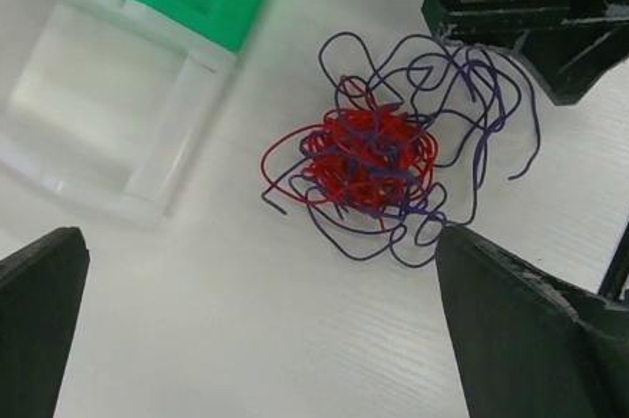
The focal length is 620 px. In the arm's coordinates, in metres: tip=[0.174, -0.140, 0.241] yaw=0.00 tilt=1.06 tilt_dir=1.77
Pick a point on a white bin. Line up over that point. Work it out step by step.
White bin: at (69, 80)
Where the gripper would land: (393, 242)
Error right in the image ≈ -0.230 m
Error up in the image ≈ 0.120 m
Image right, in the arm's axes = (cos(yaw), sin(yaw)) = (cos(0.00), sin(0.00)) = (1.000, 0.000)
Image up, in the arm's axes = (-sin(yaw), cos(yaw)) = (0.000, 1.000)
Move = error right × image right + error up × image up = -0.230 × (1.000, 0.000) + 0.120 × (0.000, 1.000) = (-0.230, 0.120) m
New position = tip + move = (0.174, -0.140) + (-0.230, 0.120) = (-0.056, -0.020) m
Length of the move = √((-0.230)² + 0.120²) = 0.259 m
Already lined up (within 0.02 m)? 0.259 ≥ 0.02, so no
